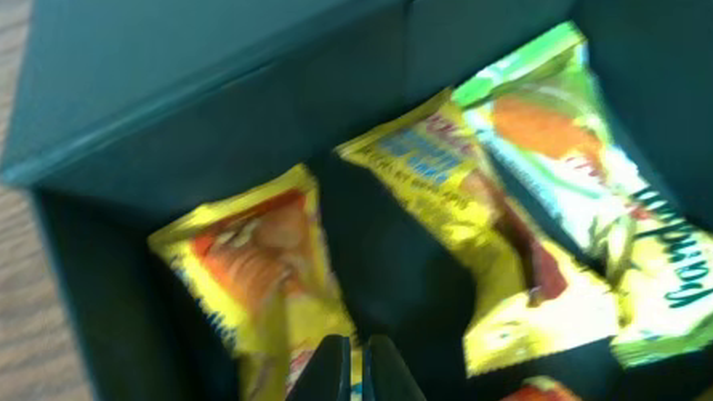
Between the spot at (255, 364) and the spot at (185, 303), the one that comes first in depth is the spot at (255, 364).
The distance from the camera to the spot at (433, 183) is 6.9 inches.
distance from the spot at (212, 305) to the spot at (667, 161) is roughly 6.9 inches
From where the picture was taken, the spot at (212, 305) is about 6.9 inches away.
Between the spot at (135, 329) and the spot at (667, 161), the one that lies farther from the camera is the spot at (667, 161).
The direct distance between the spot at (185, 303) and the spot at (255, 364) works out to 2.0 inches.
The scene depth at the spot at (596, 191) is 6.9 inches.
